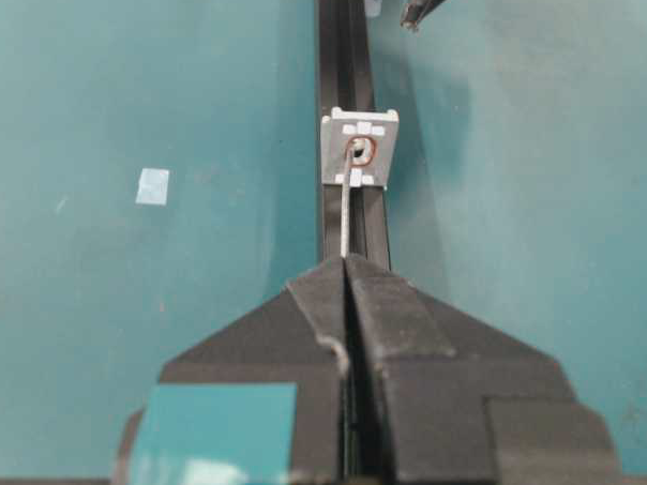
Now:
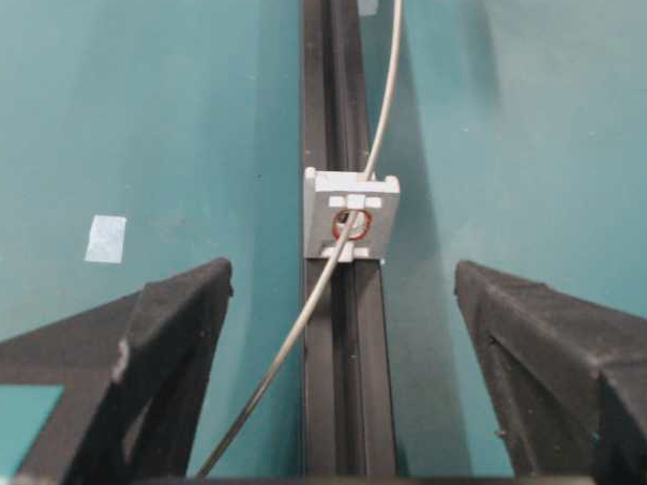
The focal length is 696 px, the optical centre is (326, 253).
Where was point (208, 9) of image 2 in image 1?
[235, 9]
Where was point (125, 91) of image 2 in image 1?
[166, 73]
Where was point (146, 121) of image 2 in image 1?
[184, 97]
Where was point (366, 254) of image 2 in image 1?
[372, 181]
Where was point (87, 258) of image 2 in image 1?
[138, 200]
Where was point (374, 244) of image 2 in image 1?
[378, 172]
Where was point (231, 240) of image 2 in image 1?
[258, 189]
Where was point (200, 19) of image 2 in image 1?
[228, 18]
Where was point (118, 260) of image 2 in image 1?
[163, 202]
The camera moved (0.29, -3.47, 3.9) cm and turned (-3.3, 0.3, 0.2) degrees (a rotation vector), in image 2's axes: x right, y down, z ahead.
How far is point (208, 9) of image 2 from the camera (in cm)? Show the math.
In image 1: (235, 9)
Lens distortion: small
Without the rotation = (235, 9) rotated by (3.3, -0.3, -0.2) degrees = (228, -37)
Parallax in y = -37 - 9 = -46 px
Pixels from centre = -37 - 253 = -290 px
Depth = (focal length * move down - pixels from centre * move ahead) / parallax = (696 * (-3.47) - (-290) * 3.9) / (-46) = (-2415.12 - (-1131)) / (-46) = -1284.12 / (-46) = 27.9 cm
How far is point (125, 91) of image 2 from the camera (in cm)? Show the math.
In image 1: (166, 73)
Lens distortion: small
Without the rotation = (166, 73) rotated by (3.3, -0.3, -0.2) degrees = (159, 30)
Parallax in y = 30 - 91 = -61 px
Pixels from centre = 30 - 253 = -223 px
Depth = (focal length * move down - pixels from centre * move ahead) / parallax = (696 * (-3.47) - (-223) * 3.9) / (-61) = (-2415.12 - (-869.7)) / (-61) = -1545.42 / (-61) = 25.3 cm
